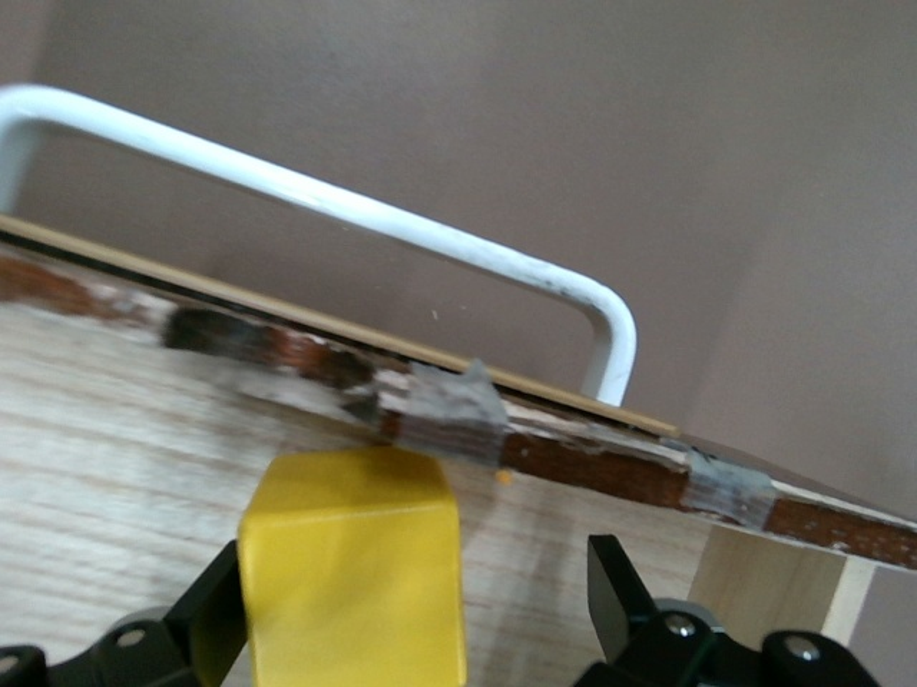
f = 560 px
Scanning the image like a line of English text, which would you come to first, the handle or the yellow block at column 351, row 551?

the handle

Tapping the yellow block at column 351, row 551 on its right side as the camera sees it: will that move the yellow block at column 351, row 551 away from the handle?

no

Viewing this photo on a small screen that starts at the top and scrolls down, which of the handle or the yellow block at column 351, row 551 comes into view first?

the handle

